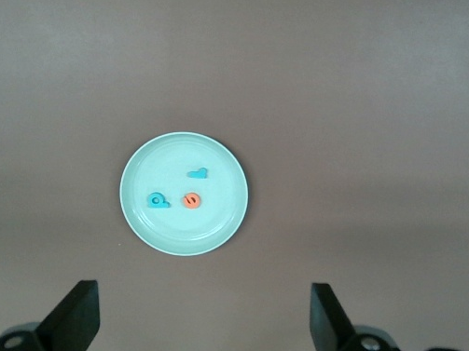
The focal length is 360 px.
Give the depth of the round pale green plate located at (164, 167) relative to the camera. Roughly 57.0 cm from the viewpoint.
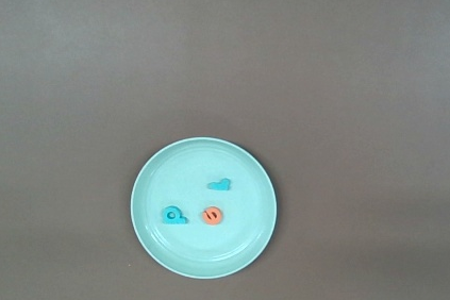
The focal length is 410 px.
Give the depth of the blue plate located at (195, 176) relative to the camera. Roughly 57.0 cm from the viewpoint.
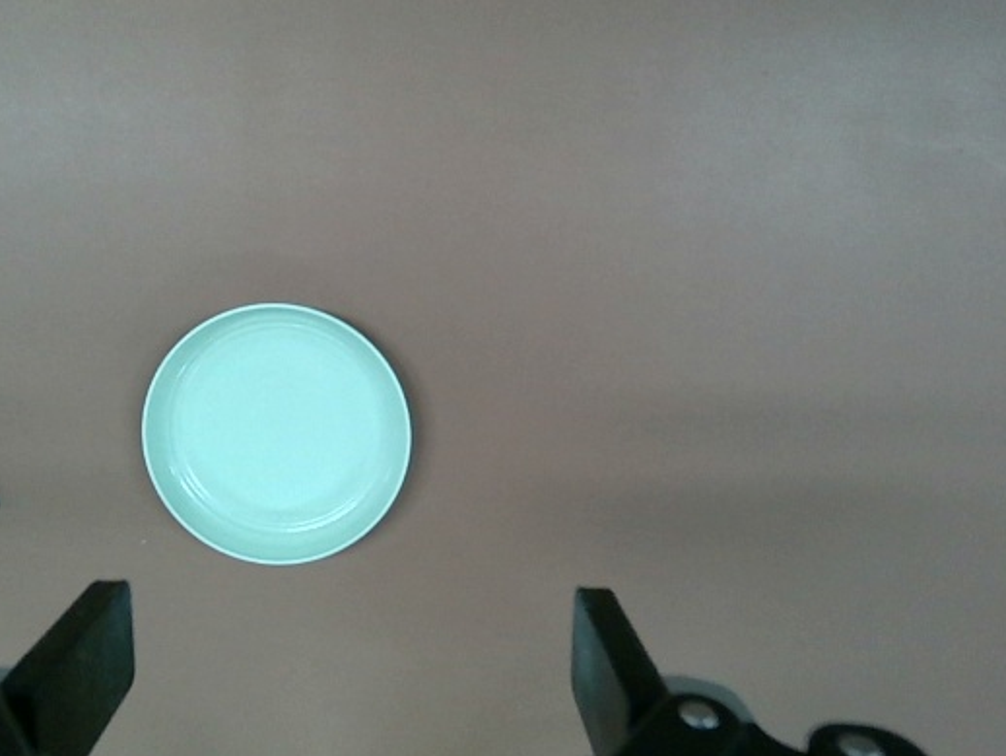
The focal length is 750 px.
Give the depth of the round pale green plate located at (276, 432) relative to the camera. Roughly 57.3 cm from the viewpoint.
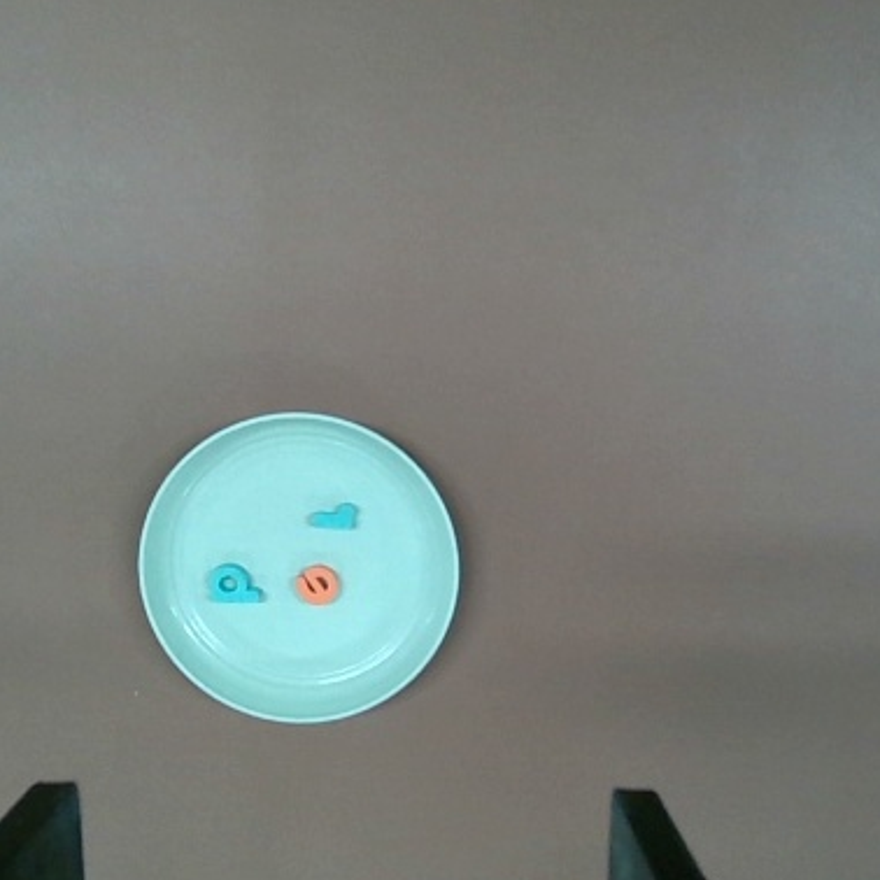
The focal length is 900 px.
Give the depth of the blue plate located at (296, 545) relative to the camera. Roughly 57.5 cm from the viewpoint.
